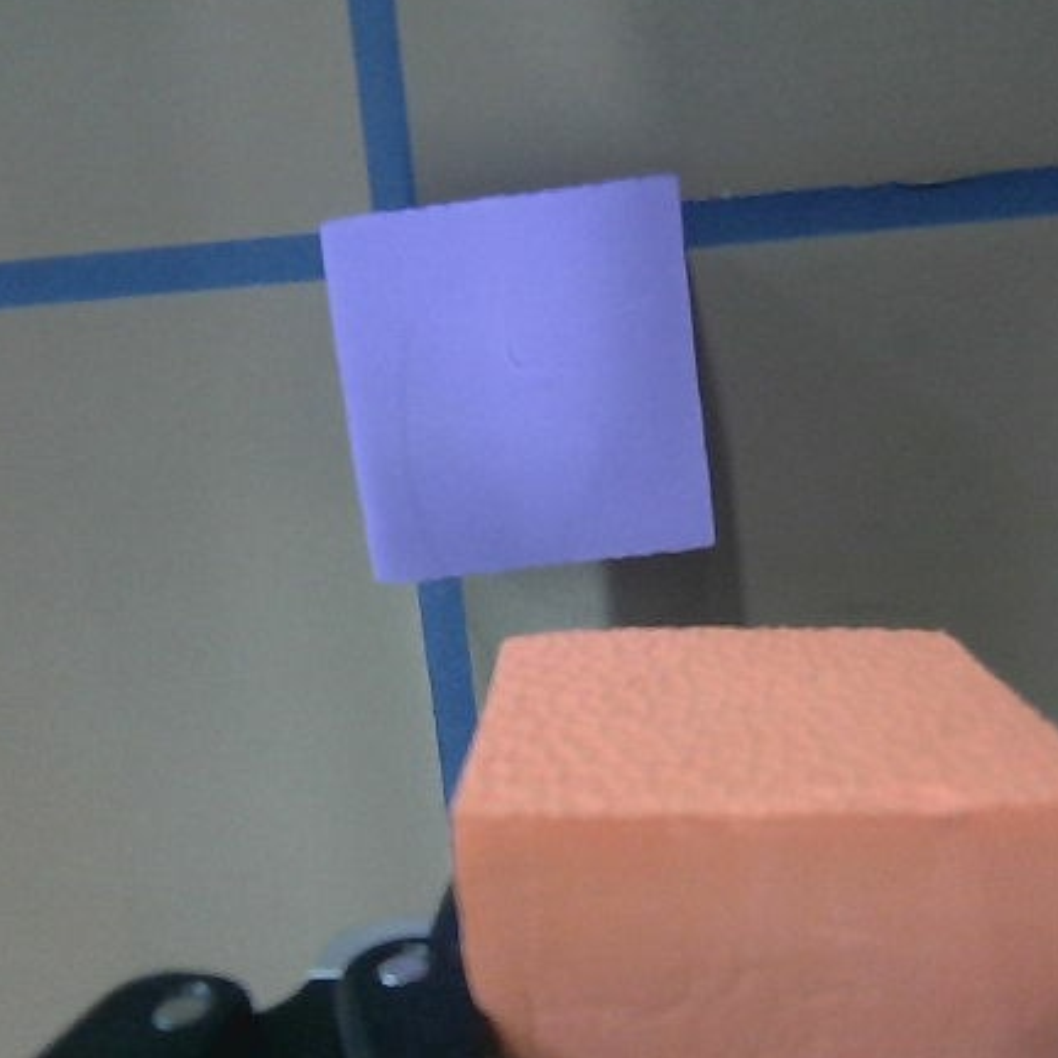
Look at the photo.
Suppose the orange block seen at (797,890) and the purple block seen at (513,329) switched positions. On which side of the orange block seen at (797,890) would the purple block seen at (513,329) then be, left or right? Format: JSON
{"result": "right"}

To get the orange block seen at (797,890) sharp after focusing on the purple block seen at (513,329), would the focus have to move closer in? Format: JSON
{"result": "yes"}

If I tell someone standing where the camera is to look right of the purple block seen at (513,329) to find the orange block seen at (797,890), is that correct advice? Format: JSON
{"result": "yes"}

If the photo were flipped upside down, which of the orange block seen at (797,890) or the purple block seen at (513,329) would end up nearer the bottom edge? Format: JSON
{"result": "the purple block"}

